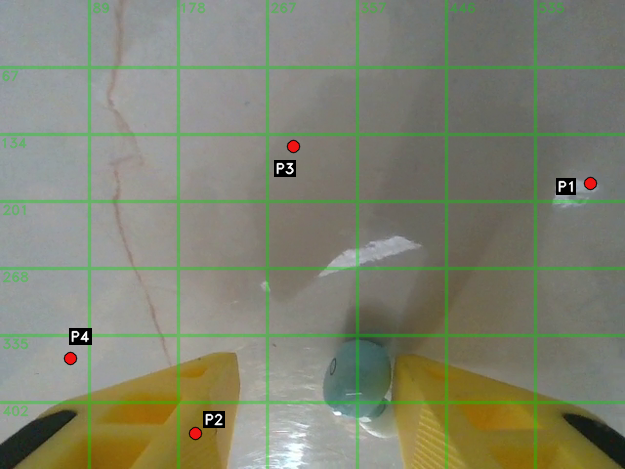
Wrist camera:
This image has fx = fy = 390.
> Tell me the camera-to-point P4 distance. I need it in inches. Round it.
Estimated at 6 inches.
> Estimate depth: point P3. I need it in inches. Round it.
3 inches.
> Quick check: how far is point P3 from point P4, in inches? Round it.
Approximately 5 inches.
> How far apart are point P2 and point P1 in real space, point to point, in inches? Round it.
The distance is about 3 inches.
